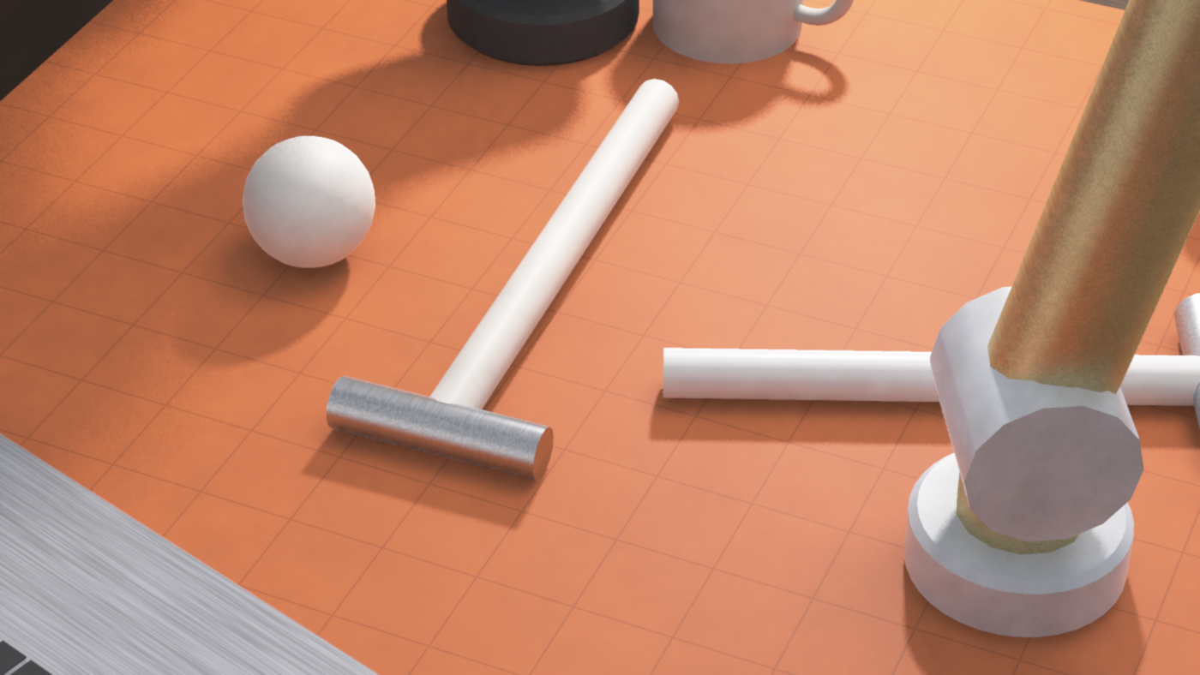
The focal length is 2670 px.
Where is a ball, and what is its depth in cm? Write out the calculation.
Position in the image: (309, 201)
Opposite edges: (243, 202), (375, 202)
Size in the image = 375 - 243 = 132 px
Physical size ≈ 6.9 cm
Distance = focal length · physical size / size in the image = 2670 · 6.9 / 132 = 139.6 cm
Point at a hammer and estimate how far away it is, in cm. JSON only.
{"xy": [509, 322], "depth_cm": 135.8}
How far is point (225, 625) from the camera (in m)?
1.20
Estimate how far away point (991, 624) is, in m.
1.21
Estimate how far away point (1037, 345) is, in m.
1.14
